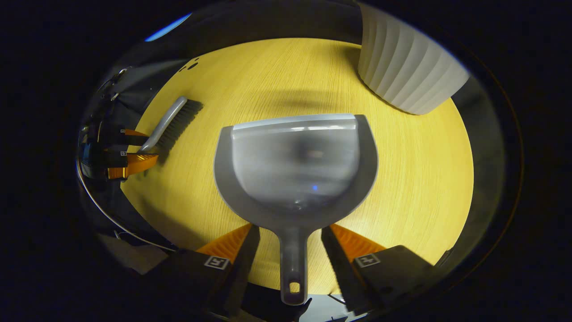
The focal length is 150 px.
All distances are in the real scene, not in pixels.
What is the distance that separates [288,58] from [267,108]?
0.19 m

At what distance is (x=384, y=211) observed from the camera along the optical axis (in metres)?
0.15

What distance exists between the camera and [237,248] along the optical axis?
0.281ft

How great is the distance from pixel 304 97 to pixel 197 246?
341 mm

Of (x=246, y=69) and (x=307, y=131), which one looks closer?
(x=307, y=131)

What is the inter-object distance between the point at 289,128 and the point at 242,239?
148 mm

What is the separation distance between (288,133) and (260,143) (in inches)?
1.49

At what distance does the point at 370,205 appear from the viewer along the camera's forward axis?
0.528 ft

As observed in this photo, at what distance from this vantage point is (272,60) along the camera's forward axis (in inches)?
10.18

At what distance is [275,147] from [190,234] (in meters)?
0.22

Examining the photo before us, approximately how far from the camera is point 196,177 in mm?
202

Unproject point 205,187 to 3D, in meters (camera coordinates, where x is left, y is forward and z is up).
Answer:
(0.128, 0.196, -0.040)

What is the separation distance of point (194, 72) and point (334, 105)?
1.565ft

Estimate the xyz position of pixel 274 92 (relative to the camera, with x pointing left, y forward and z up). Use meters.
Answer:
(0.023, 0.228, 0.148)

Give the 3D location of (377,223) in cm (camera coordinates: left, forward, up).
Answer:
(-12.5, 15.2, -9.2)

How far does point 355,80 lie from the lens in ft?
0.71

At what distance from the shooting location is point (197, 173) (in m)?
0.20

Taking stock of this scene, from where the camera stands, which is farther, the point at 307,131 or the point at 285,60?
the point at 285,60

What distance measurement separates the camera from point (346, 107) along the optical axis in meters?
0.20

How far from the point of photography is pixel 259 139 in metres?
0.18

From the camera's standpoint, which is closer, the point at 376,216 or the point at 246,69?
the point at 376,216
